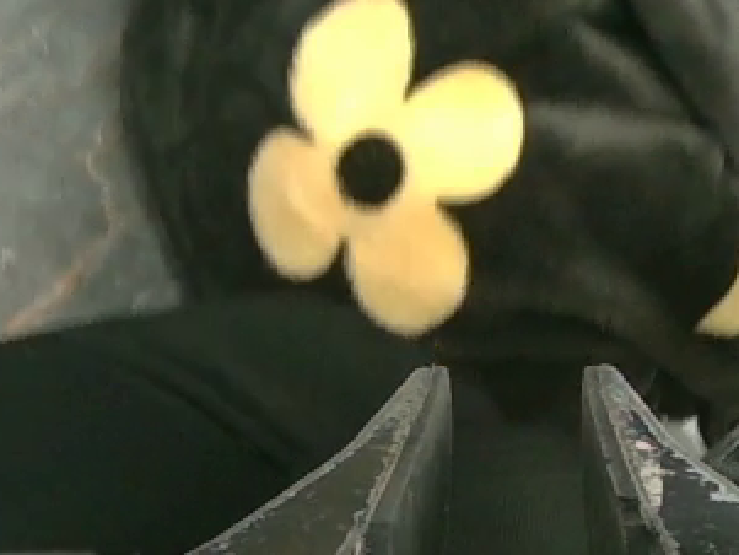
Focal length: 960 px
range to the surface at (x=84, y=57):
19.9 inches.
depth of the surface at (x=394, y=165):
12.4 inches.
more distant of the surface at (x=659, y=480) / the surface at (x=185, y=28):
The surface at (x=185, y=28).
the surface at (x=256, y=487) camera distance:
5.2 inches.
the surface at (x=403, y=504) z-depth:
3.6 inches.
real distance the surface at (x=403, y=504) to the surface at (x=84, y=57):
18.0 inches.
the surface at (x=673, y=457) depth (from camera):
3.9 inches.
